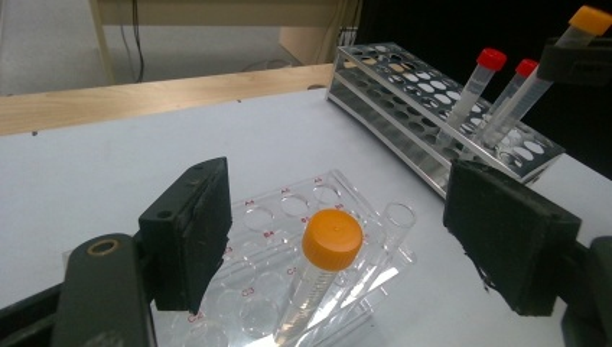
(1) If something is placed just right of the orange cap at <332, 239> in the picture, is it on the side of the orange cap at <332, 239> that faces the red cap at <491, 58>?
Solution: yes
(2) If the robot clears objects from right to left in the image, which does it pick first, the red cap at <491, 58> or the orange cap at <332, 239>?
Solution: the red cap
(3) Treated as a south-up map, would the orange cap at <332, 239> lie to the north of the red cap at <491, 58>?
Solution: yes
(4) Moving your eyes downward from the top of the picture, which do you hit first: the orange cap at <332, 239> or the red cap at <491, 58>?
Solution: the red cap
